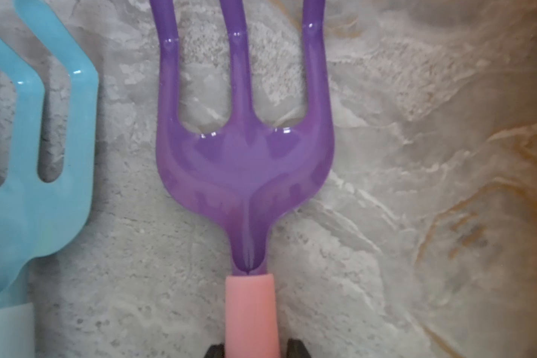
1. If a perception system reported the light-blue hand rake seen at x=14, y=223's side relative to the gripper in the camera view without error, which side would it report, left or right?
Left.
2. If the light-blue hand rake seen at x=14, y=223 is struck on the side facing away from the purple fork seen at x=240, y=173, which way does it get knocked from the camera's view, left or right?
Right.
